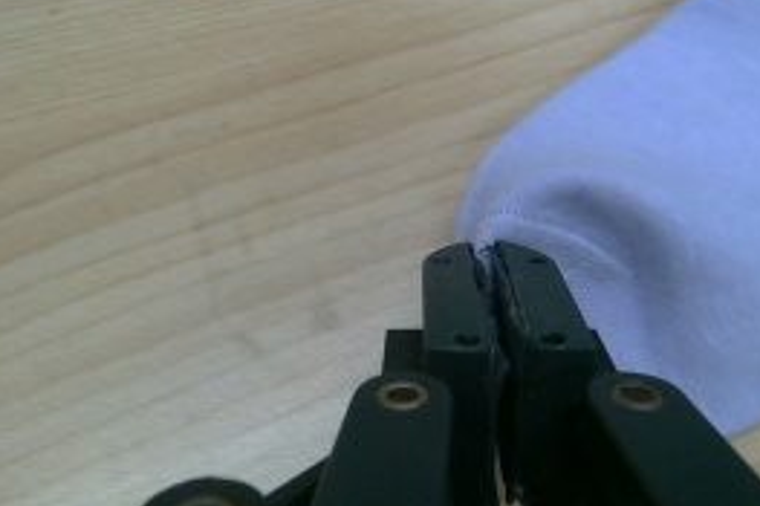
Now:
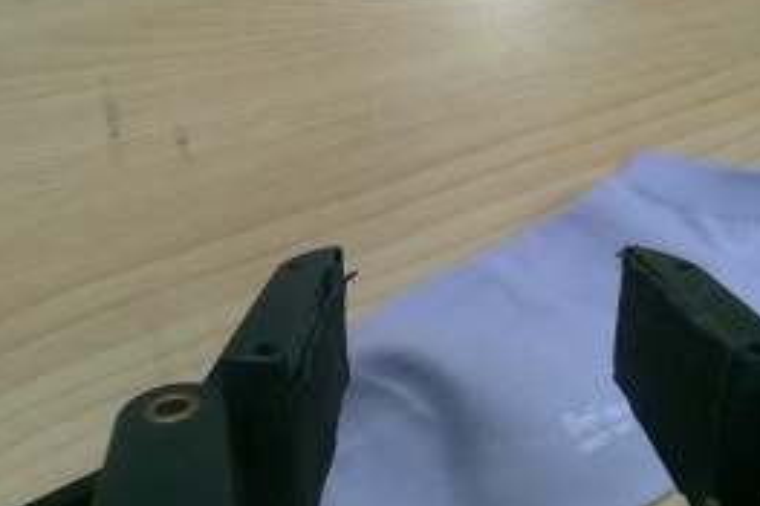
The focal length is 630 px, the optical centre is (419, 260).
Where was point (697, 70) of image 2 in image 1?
out of view
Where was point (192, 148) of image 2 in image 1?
out of view
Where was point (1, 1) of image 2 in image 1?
out of view
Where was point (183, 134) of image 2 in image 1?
out of view
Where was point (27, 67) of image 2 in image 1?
out of view
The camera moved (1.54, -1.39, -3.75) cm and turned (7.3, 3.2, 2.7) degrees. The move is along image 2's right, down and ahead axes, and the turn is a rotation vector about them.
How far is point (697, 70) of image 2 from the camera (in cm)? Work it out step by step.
Match in image 1: out of view, so can't triangulate
Depth by eye ≈ 24.1 cm
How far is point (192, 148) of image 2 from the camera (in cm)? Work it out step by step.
Match in image 1: out of view, so can't triangulate
Depth by eye ≈ 20.8 cm
